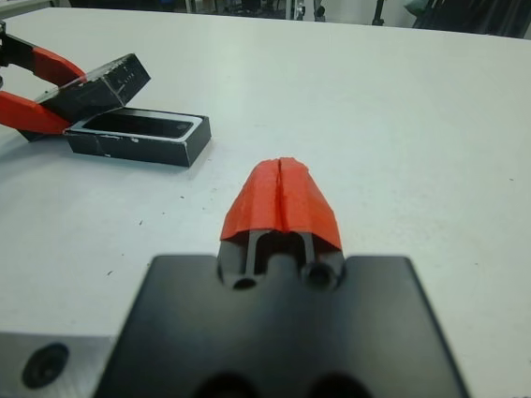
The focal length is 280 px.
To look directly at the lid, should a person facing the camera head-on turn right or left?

Right.

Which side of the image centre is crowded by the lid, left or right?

Left.

